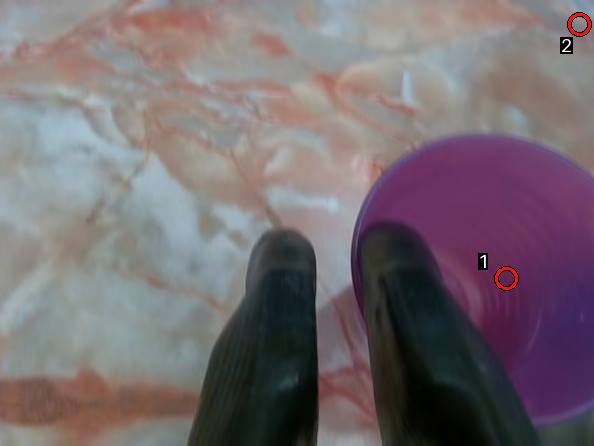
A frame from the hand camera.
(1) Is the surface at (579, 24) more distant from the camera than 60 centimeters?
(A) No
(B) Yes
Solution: A
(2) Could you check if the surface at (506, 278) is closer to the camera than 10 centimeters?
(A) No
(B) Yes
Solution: A
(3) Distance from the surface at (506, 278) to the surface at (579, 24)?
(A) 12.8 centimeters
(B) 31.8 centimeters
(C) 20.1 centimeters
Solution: B
